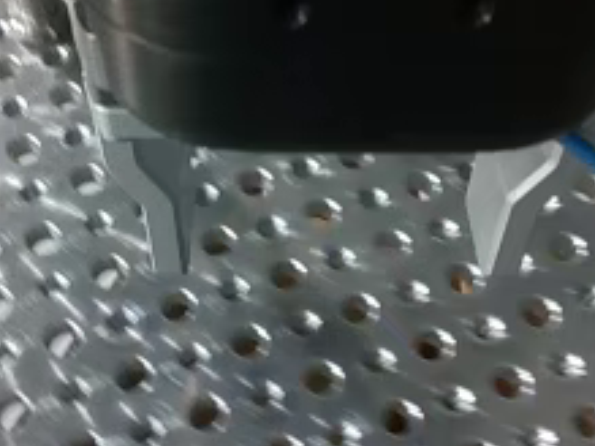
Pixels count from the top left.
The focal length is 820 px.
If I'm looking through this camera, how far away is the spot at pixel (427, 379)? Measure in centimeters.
19.8 cm
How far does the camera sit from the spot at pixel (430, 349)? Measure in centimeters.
20.3 cm
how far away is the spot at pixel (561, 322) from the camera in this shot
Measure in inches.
8.1 in
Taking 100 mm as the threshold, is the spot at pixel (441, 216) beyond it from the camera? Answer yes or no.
Yes
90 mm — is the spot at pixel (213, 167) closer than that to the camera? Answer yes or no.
No
